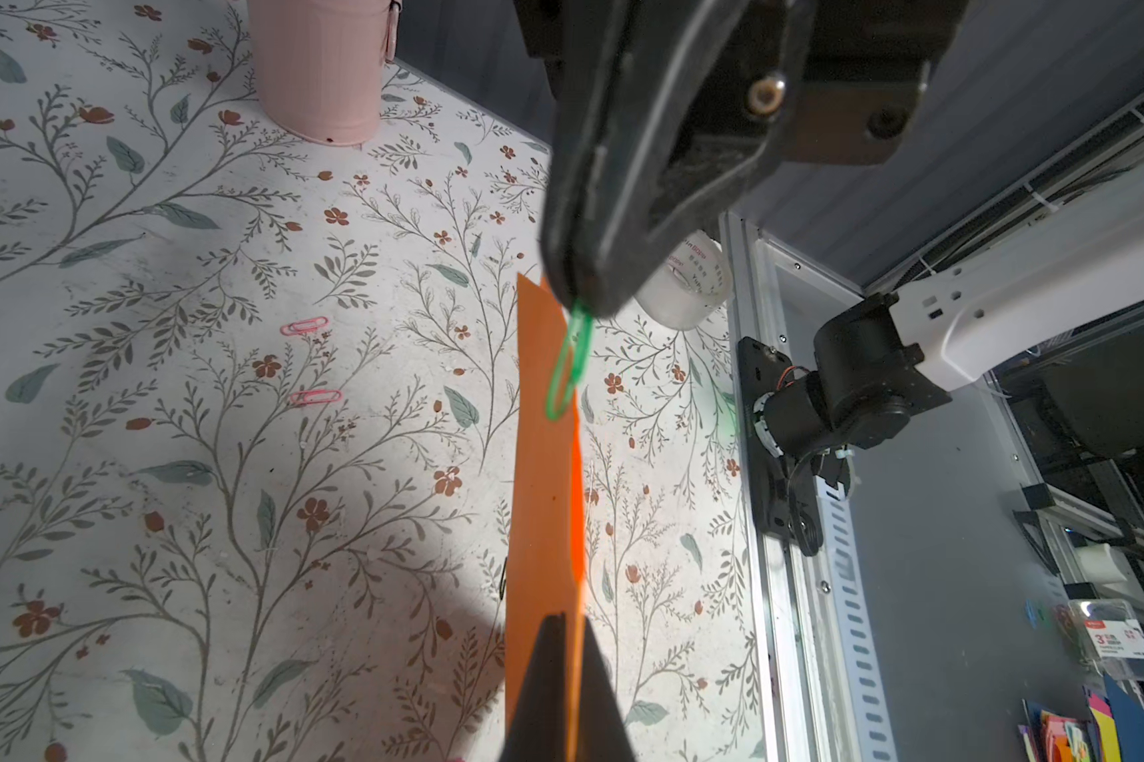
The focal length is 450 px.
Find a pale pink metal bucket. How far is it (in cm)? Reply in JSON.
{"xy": [324, 29], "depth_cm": 30.0}
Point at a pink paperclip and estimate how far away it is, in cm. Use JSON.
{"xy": [302, 326], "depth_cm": 29.3}
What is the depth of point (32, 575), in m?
0.195
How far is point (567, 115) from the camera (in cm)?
6.9
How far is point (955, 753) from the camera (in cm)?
36.4
